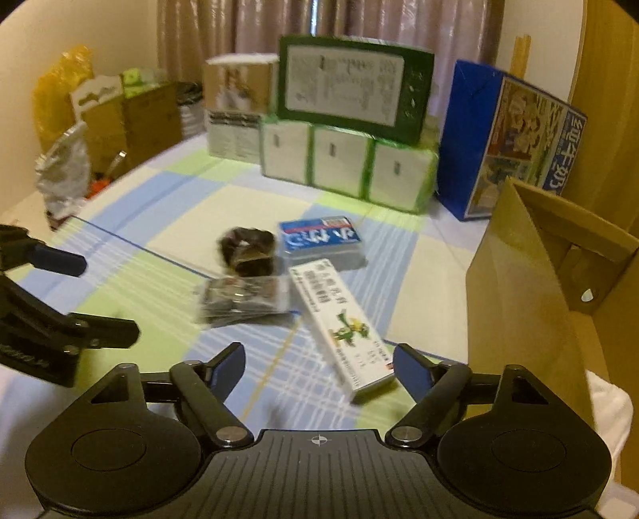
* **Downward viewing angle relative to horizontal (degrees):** 41 degrees
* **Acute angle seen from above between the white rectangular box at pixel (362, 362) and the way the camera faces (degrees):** 28 degrees
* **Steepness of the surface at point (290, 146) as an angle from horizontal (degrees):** 89 degrees
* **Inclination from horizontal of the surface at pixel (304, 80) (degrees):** 89 degrees
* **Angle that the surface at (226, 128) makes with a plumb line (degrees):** 0 degrees
